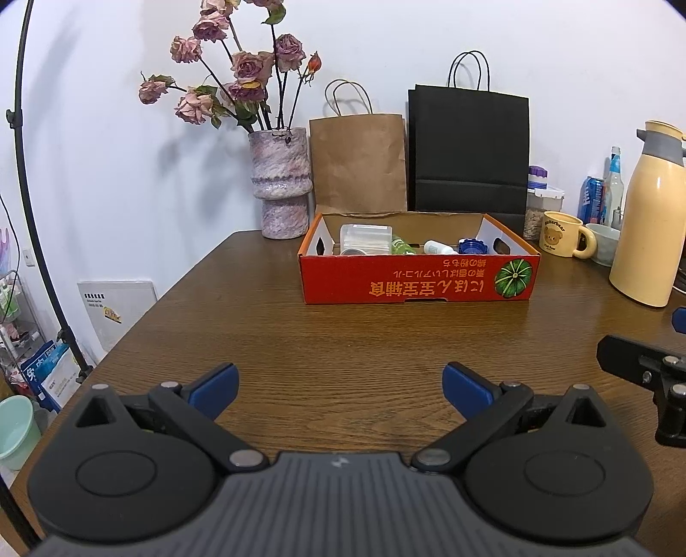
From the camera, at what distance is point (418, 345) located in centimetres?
34.1

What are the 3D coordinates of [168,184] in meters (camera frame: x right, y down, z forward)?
(-0.480, -0.282, 0.768)

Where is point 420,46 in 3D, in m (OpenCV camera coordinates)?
(0.183, -0.554, 0.569)

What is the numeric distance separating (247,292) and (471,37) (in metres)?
0.756

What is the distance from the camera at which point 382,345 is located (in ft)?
1.130

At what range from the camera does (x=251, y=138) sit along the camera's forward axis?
1.966ft

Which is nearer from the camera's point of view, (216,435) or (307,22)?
(216,435)

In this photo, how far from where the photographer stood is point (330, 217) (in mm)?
604

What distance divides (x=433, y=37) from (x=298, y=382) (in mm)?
762

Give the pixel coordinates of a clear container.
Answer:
[365,239]

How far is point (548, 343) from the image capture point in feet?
1.048

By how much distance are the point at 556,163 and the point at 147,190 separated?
1.131 m

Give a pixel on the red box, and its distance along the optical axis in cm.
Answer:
(418, 279), 40.3 cm

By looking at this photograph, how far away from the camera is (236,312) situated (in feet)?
1.378

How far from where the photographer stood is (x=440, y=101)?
541 millimetres

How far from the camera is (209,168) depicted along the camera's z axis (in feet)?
2.444

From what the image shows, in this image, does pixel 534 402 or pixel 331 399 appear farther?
pixel 331 399

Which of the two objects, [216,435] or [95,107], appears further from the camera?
[95,107]

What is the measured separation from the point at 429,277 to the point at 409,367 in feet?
0.456

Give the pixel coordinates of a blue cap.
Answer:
(471, 247)
